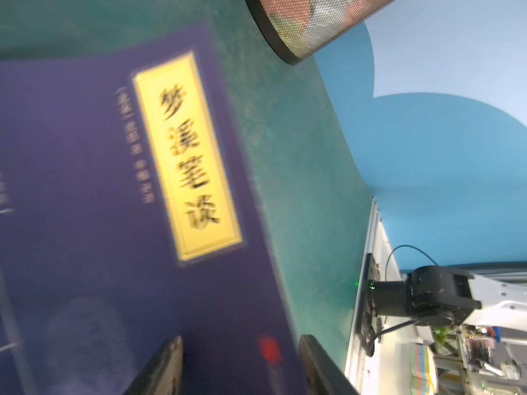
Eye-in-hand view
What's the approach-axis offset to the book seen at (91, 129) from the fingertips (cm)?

5.5 cm.

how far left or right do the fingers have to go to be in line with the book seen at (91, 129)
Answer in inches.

Left: 3.1 in.

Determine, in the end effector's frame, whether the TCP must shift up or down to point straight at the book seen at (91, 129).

Up.

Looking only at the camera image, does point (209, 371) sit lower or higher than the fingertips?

Lower.

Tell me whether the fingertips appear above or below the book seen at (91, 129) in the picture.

Below.

